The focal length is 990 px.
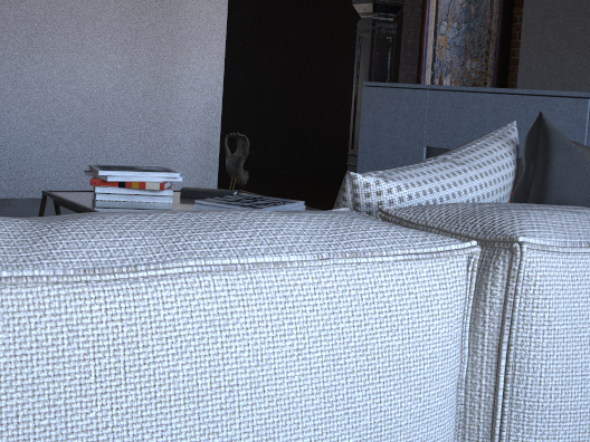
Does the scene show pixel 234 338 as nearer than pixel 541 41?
Yes

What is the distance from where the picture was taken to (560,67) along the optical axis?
6.75 m

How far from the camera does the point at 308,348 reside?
0.99 m

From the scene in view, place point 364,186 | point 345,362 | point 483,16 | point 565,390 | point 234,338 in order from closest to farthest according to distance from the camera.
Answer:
point 234,338, point 345,362, point 565,390, point 364,186, point 483,16

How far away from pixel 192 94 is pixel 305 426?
19.0ft

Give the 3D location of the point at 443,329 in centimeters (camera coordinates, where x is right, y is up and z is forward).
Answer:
(16, -12, 109)

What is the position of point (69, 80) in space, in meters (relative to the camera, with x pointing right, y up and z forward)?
(-1.42, 0.88, 6.15)

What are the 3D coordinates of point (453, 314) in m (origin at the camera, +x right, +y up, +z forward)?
(0.17, -0.10, 1.10)

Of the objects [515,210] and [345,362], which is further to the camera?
[515,210]

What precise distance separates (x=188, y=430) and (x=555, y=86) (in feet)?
20.5

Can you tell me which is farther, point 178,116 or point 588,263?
point 178,116

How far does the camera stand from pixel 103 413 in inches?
34.1

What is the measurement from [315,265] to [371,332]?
0.09 meters

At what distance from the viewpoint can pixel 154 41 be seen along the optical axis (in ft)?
21.1

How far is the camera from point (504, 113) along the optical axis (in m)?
3.98

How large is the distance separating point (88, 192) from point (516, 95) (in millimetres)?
1730

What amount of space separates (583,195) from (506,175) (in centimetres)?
12

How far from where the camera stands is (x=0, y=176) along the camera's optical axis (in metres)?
6.00

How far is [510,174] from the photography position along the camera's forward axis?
163cm

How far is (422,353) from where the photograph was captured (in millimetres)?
1072

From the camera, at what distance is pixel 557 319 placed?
1.17 m

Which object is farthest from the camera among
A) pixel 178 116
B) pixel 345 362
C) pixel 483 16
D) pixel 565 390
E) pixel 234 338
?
pixel 483 16

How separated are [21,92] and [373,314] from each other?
5334mm
